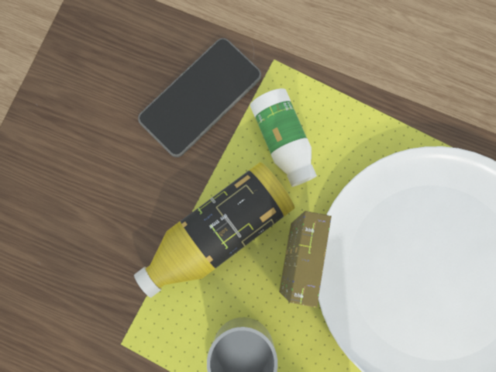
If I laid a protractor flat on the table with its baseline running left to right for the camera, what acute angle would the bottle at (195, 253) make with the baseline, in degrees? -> Around 37°.
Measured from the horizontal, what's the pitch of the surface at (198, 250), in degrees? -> Around 14°.
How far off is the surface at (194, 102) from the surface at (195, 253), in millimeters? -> Around 183 millimetres.
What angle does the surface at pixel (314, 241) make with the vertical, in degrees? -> Around 90°.
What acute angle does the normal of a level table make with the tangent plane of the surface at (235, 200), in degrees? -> Around 70°.
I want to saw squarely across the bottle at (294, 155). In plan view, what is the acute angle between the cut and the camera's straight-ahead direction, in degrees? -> Around 68°.
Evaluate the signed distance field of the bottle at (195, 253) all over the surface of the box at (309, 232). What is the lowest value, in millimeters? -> Around 10 millimetres.
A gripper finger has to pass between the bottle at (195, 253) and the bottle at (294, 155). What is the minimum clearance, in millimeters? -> Around 14 millimetres.
